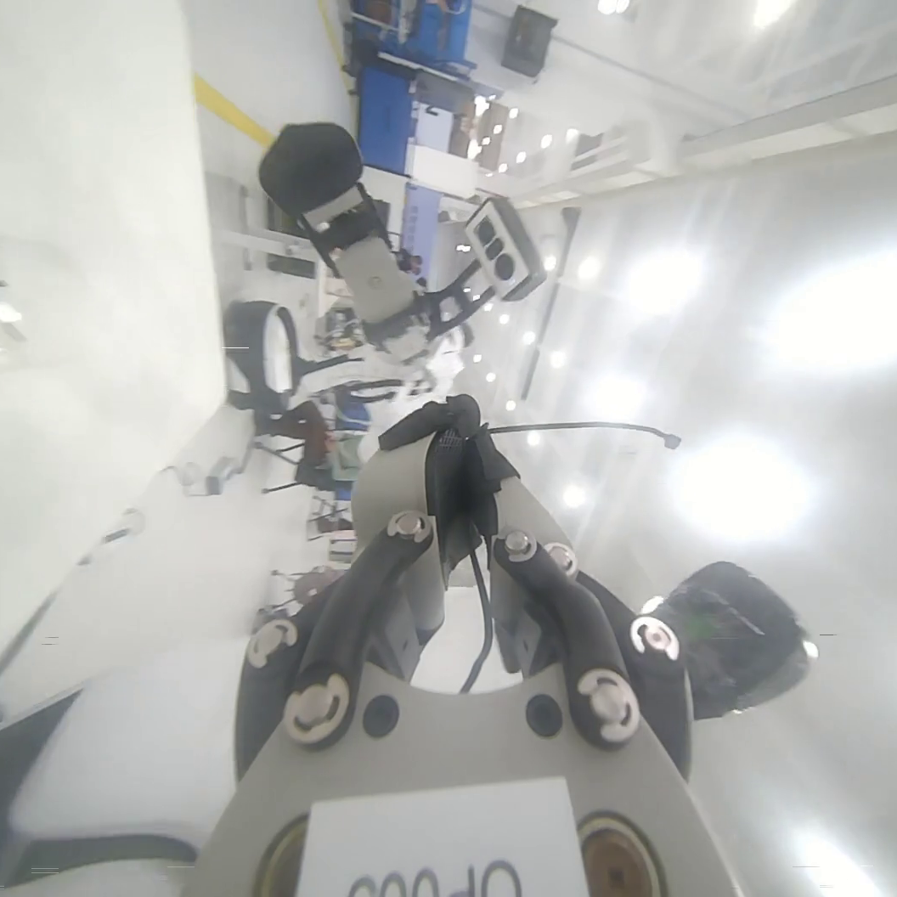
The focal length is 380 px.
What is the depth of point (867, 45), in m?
3.71
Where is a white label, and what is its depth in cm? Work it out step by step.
Location: (506, 839)
Endpoints: (307, 837), (577, 837)
Size in pixels = 577 - 307 = 270 px
Actual size: about 3.6 cm
Depth = focal length * actual size / size in pixels = 380 * 3.6 / 270 = 5.1 cm
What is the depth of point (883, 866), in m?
3.17
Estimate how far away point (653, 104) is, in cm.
504.6
